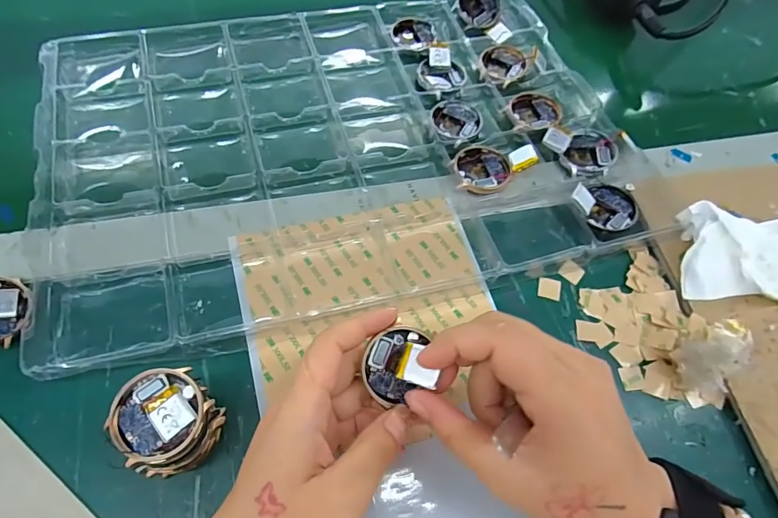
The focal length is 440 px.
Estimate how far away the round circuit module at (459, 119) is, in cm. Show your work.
Opposite edges: (431, 121), (481, 121)
Real span ≈ 4.3 cm
Apparent span = 481 − 431 = 50 px
Depth = focal length × real span ÷ apparent span = 440 × 4.3 ÷ 50 = 37.8 cm
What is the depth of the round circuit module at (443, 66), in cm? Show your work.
Opposite edges: (416, 72), (466, 73)
Real span ≈ 4.5 cm
Apparent span = √((466 − 416)² + (73 − 72)²) = 50 px
Depth = focal length × real span ÷ apparent span = 440 × 4.5 ÷ 50 = 39.6 cm
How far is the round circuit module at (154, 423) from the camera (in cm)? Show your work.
Opposite edges: (155, 368), (155, 464)
Real span ≈ 4.8 cm
Apparent span = 464 − 368 = 96 px
Depth = focal length × real span ÷ apparent span = 440 × 4.8 ÷ 96 = 22.0 cm
